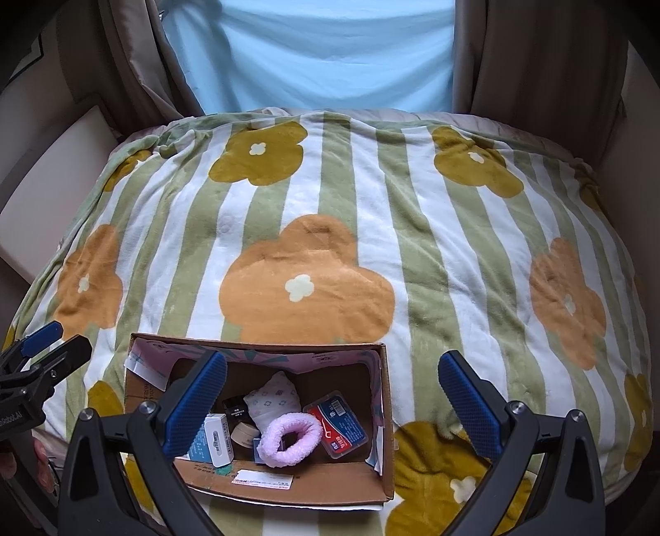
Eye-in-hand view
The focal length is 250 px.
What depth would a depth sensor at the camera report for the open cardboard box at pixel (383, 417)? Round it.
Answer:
About 21 cm
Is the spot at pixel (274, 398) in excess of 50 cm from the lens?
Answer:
Nope
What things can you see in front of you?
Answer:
Bed, flowered blanket, curtains, cardboard box, small assorted items, gripper jaws
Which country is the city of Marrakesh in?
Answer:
Marrakesh is in Morocco.
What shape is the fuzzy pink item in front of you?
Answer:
A ring
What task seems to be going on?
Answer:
Sorting or packing small items in a box
